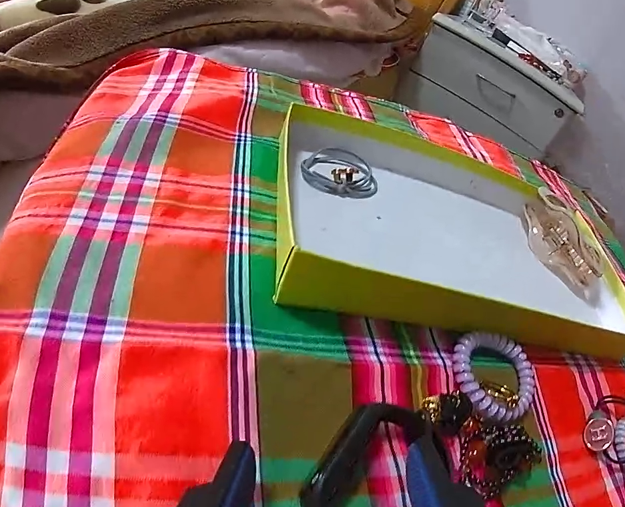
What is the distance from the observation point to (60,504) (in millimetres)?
95

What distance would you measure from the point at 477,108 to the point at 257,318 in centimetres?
90.9

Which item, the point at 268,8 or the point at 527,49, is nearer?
the point at 268,8

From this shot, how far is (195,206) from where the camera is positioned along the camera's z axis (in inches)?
8.29

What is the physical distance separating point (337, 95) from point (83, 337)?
1.060ft

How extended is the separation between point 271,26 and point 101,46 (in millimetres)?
241

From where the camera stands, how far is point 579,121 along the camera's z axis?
41.23 inches

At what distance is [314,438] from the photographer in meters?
0.14

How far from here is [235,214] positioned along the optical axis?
0.21 metres

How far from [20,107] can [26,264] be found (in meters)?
0.25

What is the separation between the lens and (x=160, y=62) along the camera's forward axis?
1.035 feet

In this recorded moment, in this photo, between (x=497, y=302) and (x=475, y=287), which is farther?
(x=475, y=287)

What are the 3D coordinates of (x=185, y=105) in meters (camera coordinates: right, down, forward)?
(-0.089, -0.108, 0.270)

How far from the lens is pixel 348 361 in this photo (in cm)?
16.9

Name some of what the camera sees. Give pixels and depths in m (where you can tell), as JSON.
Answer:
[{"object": "gold charm", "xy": [339, 175], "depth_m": 0.257}, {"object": "round charm", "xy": [599, 434], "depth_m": 0.182}, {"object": "black band", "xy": [365, 487]}, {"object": "plaid cloth", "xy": [122, 300], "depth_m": 0.156}, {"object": "lilac spiral hair tie", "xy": [495, 377]}]

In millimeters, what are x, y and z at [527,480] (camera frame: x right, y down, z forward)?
(105, 104, 155)

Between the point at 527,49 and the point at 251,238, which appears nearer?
the point at 251,238

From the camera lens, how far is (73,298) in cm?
15.0
